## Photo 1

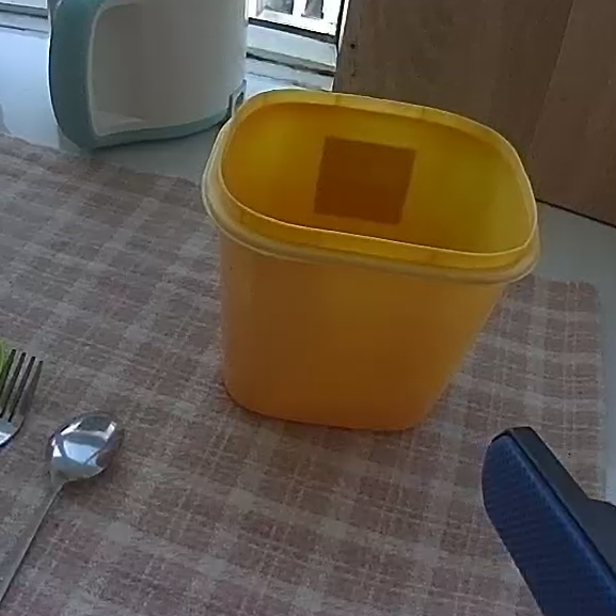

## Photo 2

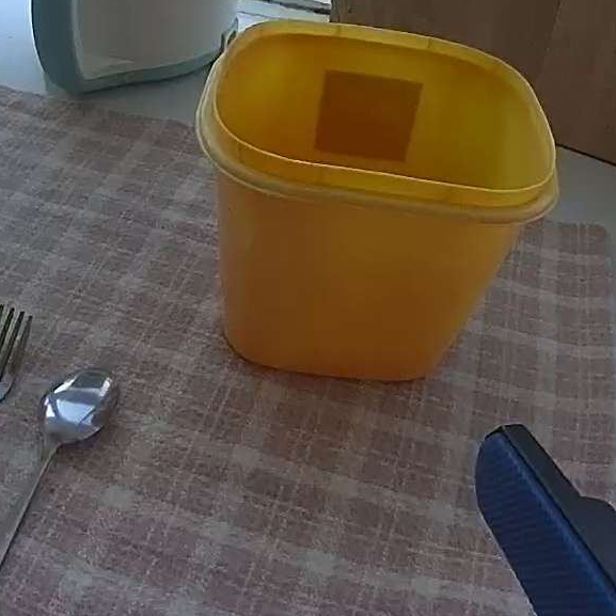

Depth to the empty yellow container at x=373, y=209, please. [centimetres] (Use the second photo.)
~22.8 cm.
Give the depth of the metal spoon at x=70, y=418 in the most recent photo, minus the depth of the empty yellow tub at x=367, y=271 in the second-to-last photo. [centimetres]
5.5 cm.
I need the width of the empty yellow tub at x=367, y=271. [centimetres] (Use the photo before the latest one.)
~12.0 cm.
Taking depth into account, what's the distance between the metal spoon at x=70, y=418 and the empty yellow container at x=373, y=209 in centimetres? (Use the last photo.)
~17.6 cm.
